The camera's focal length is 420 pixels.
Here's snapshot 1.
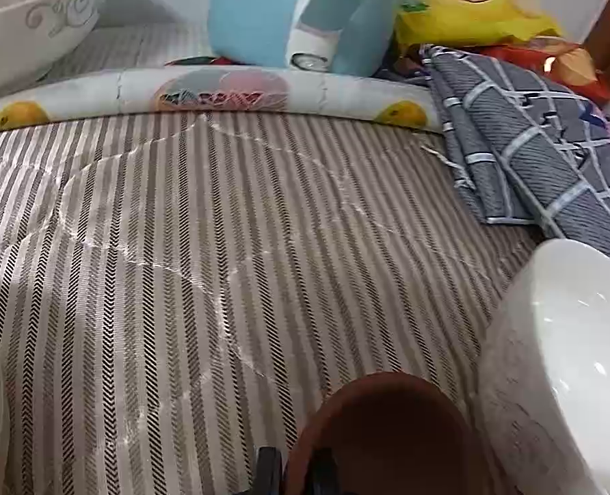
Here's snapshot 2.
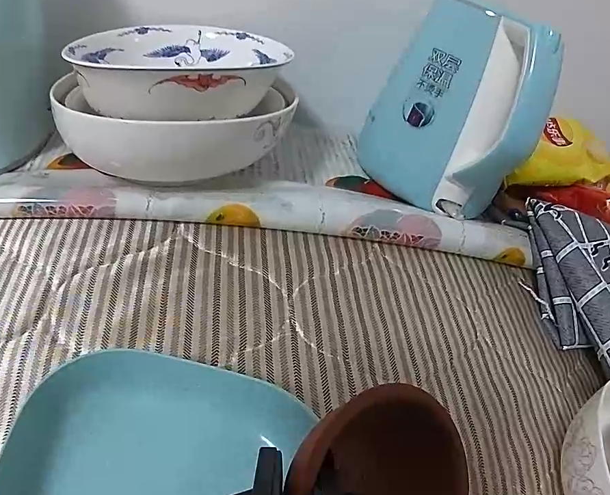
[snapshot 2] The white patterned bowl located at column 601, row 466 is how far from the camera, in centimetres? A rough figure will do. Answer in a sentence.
The estimated depth of the white patterned bowl located at column 601, row 466 from the camera is 17 cm.
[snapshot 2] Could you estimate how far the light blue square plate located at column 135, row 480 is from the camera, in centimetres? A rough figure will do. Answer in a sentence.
The light blue square plate located at column 135, row 480 sits 15 cm from the camera.
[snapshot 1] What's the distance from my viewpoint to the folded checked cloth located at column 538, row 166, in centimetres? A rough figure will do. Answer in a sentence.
Looking through the camera, the folded checked cloth located at column 538, row 166 is about 21 cm away.
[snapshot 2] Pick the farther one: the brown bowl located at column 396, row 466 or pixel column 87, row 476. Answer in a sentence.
From the camera's viewpoint, the farther of the brown bowl located at column 396, row 466 and pixel column 87, row 476 is pixel column 87, row 476.
